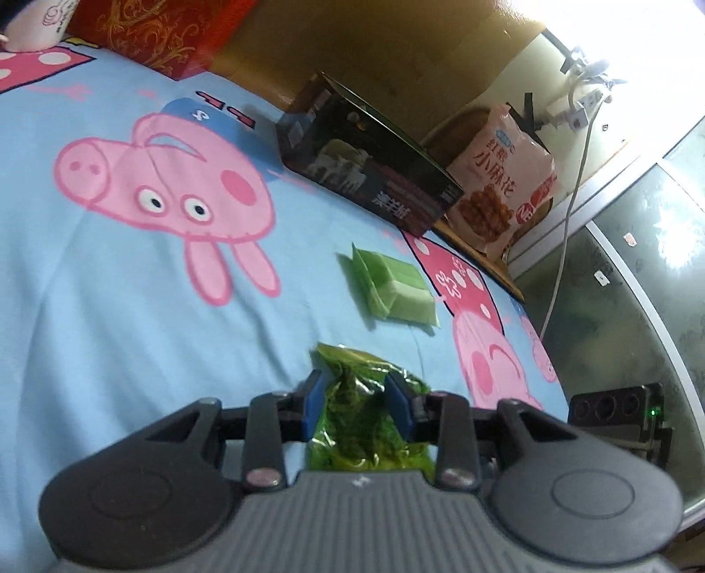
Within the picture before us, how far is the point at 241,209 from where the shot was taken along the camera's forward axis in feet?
0.644

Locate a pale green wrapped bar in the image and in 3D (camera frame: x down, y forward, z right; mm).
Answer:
(392,291), at (-8, 224, 22)

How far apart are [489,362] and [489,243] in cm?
31.2

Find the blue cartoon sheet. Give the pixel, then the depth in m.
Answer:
[132,331], 0.106 m

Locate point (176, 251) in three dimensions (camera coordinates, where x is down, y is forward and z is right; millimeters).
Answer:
(-25, 141, -91)

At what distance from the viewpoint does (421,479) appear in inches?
2.31

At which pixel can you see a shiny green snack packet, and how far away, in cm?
[361, 410], 13.5 cm

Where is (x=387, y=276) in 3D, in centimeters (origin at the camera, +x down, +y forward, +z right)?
(-1.8, 22.8, 1.8)

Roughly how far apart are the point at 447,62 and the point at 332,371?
465 millimetres

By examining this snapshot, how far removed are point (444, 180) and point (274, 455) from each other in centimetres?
33.3

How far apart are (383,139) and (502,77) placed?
1.139 ft

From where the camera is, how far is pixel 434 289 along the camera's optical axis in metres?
0.328

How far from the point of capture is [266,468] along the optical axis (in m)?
0.062

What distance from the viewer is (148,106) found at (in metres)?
0.184

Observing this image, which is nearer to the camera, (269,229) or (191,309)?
(191,309)

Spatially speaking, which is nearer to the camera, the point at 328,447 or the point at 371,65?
the point at 328,447

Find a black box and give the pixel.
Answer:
(366,176)

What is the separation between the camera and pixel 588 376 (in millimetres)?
544

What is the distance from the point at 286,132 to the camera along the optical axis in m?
0.292

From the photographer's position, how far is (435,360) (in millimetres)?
251

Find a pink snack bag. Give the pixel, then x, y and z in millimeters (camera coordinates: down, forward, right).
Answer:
(502, 176), at (-210, 482, 237)
